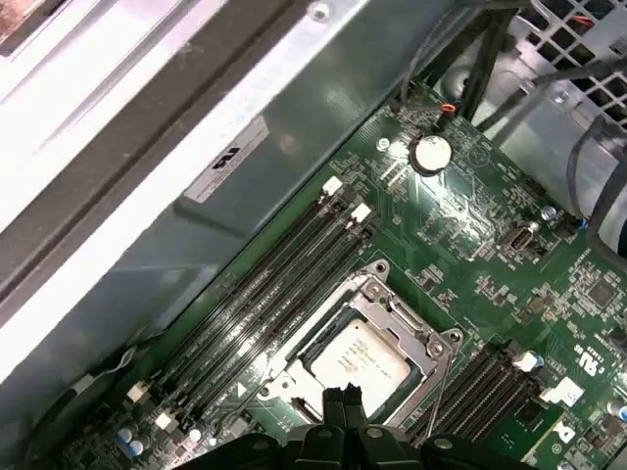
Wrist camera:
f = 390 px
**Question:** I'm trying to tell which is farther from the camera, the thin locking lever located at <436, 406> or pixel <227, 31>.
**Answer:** The thin locking lever located at <436, 406>.

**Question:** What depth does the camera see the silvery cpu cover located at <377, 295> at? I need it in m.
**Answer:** 0.210 metres.

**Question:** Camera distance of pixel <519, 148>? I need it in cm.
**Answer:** 23.5 centimetres.

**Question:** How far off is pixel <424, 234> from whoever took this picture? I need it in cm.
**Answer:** 21.8 centimetres.

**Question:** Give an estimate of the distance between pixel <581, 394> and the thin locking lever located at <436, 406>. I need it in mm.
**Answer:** 82 millimetres.

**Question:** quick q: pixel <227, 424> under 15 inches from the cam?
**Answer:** Yes.

